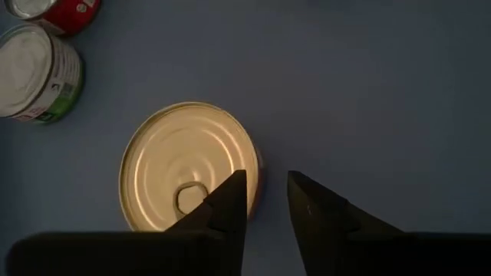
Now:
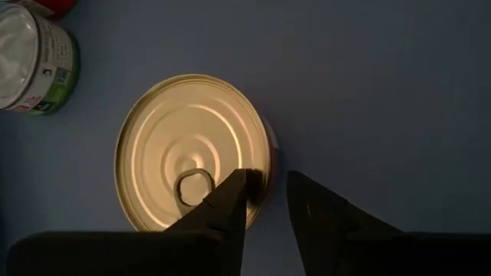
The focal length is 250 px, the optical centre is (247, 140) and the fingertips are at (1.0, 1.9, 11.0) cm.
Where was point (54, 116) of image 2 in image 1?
[55, 126]
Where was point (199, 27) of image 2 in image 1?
[201, 59]
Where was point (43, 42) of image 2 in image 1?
[55, 59]
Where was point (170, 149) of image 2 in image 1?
[174, 164]
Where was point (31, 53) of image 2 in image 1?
[43, 68]
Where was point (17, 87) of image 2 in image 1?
[24, 97]
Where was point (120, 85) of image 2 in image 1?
[123, 103]
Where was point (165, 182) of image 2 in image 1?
[167, 192]
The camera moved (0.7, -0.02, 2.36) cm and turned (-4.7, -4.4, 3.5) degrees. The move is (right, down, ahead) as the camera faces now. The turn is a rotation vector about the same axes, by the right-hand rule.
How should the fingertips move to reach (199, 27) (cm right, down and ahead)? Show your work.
In image 1: (201, 59)
Lens distortion: small
With the camera's turn undone = (201, 59) rotated by (4.7, 4.4, -3.5) degrees = (214, 39)
Disparity in x = 214 - 199 = 15 px
Pixels from centre = 214 - 247 = -33 px
Depth = (focal length · move right - pixels from centre · move ahead) / disparity = (250 · 0.7 - (-33) · 2.36) / 15 = (175 - (-77.88)) / 15 = 252.88 / 15 = 16.9 cm
Right of the camera = (x - centre x) · depth / focal length = (199 - 247) · 16.9 / 250 = -3.2 cm
Down from the camera = (y - centre y) · depth / focal length = (27 - 140) · 16.9 / 250 = -7.6 cm
From the fingertips = (right, down, depth) - fingertips = (-3.2, -7.6, 16.9) - (1.0, 1.9, 11.0) = (-4.2, -9.5, 5.9) cm
Would the fingertips close on that exact spot? no
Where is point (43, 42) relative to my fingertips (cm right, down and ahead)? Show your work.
In image 1: (55, 59)
Lens distortion: small
With the camera's turn undone = (55, 59) rotated by (4.7, 4.4, -3.5) degrees = (74, 52)
Disparity in x = 74 - 43 = 31 px
Pixels from centre = 74 - 247 = -173 px
Depth = (focal length · move right - pixels from centre · move ahead) / disparity = (250 · 0.7 - (-173) · 2.36) / 31 = (175 - (-408.28)) / 31 = 583.28 / 31 = 18.8 cm
Right of the camera ≈ -15.6 cm
Down from the camera ≈ -7.5 cm
From the fingertips = (right, down, depth) - fingertips = (-15.6, -7.5, 18.8) - (1.0, 1.9, 11.0) = (-16.6, -9.4, 7.8) cm
Would the fingertips close on that exact spot? no
